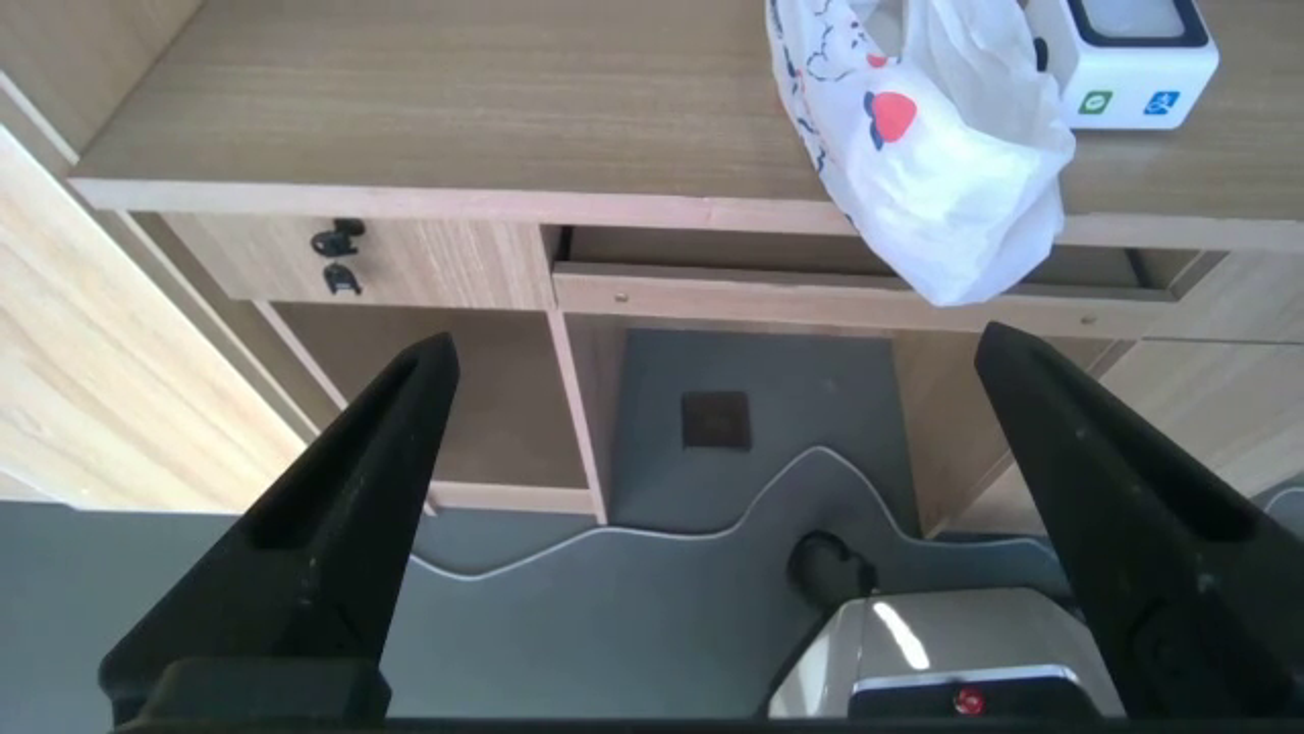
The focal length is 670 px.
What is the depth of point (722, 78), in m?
0.486
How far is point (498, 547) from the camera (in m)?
0.975
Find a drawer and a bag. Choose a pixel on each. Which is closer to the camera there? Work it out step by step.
Drawer: at (428, 261), depth: about 49.8 cm
Bag: at (934, 133), depth: about 31.3 cm
Comparison: 31.3 < 49.8
Closer to the camera: bag
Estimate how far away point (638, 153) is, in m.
0.443
